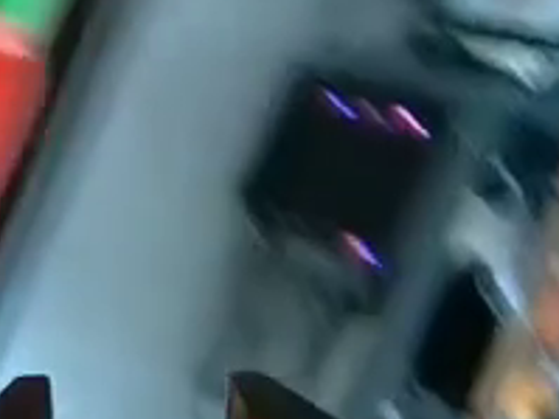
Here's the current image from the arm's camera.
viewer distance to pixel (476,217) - 2.552 m
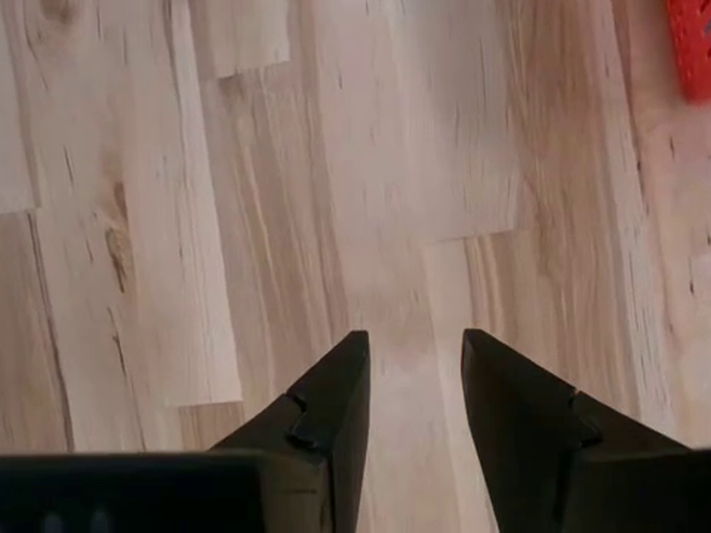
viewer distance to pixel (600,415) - 0.065 m
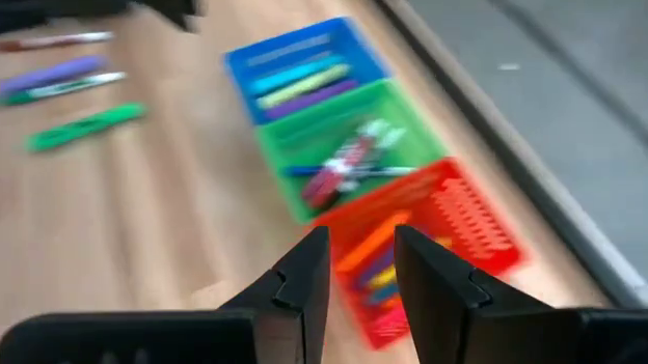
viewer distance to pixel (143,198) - 0.363 m
